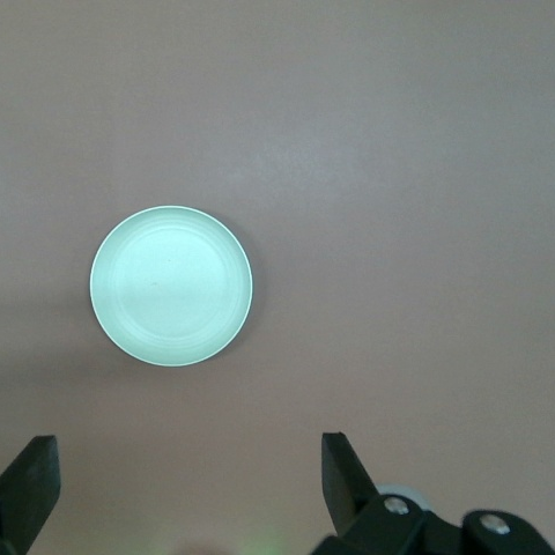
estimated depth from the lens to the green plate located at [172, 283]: 25.1 inches.
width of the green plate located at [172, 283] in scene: 8.8 inches.
